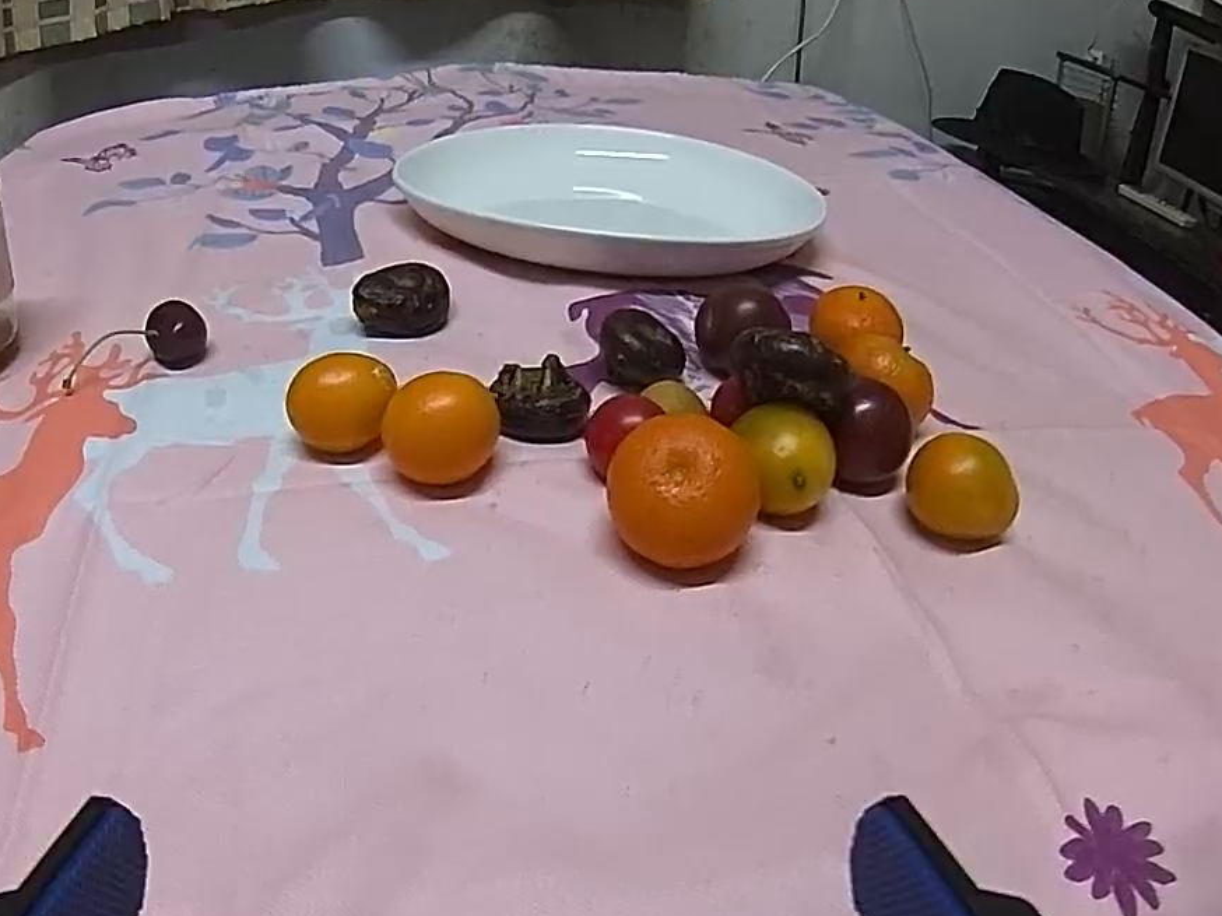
<question>At a constant speed, which of the single cherry at (175, 334) or the large orange at (685, 491) would the camera reach sooner if heading straight for it?</question>
<answer>the large orange</answer>
<question>Would a person facing the camera see the single cherry at (175, 334) to the right of the yellow-green fruit at (787, 456)?</question>
<answer>yes</answer>
<question>In the camera's view, which way would the large orange at (685, 491) need to slide to line up with the single cherry at (175, 334): left or right?</question>
<answer>left</answer>
<question>The gripper is over the large orange at (685, 491) and must go to the smaller orange at (965, 488). Which way across the image should it move, left or right?</question>
<answer>right</answer>
